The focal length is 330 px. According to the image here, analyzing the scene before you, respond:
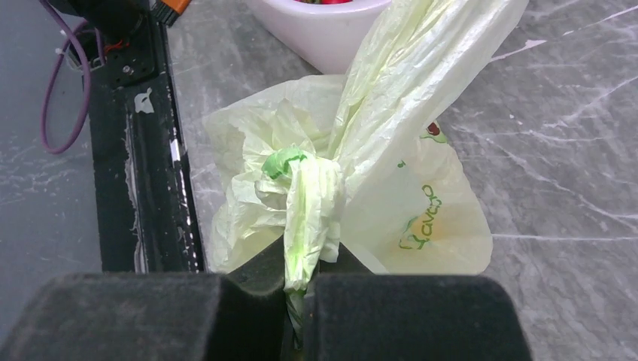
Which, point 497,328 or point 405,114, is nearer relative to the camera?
point 497,328

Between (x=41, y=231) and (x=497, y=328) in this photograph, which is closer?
(x=497, y=328)

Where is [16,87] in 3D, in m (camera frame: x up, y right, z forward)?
(0.136, -0.461, 0.482)

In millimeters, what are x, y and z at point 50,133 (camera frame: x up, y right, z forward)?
(63, -379, 447)

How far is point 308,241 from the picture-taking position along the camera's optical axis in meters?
0.086

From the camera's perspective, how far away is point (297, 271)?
0.264 feet

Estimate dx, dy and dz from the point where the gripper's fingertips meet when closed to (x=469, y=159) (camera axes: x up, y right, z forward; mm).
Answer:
(39, 156, 187)

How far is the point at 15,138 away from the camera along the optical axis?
45.7 centimetres

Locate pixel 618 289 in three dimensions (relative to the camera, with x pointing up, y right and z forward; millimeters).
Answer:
(-96, 258, 283)

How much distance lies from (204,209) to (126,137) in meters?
0.153

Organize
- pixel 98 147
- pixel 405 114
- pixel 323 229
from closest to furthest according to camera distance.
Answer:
1. pixel 323 229
2. pixel 405 114
3. pixel 98 147

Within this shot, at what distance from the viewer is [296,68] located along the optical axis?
404mm

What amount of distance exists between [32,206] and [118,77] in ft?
0.663

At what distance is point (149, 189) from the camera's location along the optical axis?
1.295 ft

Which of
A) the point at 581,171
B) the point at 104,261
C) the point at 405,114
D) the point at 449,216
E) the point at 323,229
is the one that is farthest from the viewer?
the point at 104,261

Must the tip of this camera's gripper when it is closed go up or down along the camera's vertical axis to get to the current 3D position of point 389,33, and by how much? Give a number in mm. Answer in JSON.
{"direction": "up", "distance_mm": 75}

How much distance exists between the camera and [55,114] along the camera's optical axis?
0.454 metres

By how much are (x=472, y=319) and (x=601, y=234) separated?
0.360 metres

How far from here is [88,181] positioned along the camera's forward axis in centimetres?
41.3

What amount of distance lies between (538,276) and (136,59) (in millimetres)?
540

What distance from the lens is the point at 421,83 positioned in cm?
12.0

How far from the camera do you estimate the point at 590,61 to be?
340 mm

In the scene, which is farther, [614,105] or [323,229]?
[614,105]

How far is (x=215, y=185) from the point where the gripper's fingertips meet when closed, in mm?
264

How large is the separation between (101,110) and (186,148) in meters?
0.147

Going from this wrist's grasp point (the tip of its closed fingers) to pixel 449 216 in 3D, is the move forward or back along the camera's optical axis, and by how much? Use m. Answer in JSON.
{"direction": "forward", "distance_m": 0.083}

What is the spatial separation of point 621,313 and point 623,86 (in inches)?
8.67
